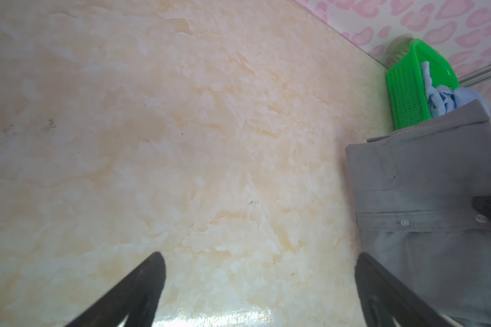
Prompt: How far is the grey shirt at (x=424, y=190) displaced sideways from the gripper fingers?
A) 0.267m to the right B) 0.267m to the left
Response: A) 0.267m to the right

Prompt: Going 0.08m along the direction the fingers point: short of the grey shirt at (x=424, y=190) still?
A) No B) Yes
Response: B) Yes

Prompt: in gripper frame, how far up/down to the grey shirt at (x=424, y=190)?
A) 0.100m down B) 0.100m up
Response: A) 0.100m down

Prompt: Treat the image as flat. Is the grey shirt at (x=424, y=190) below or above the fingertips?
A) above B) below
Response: A) above

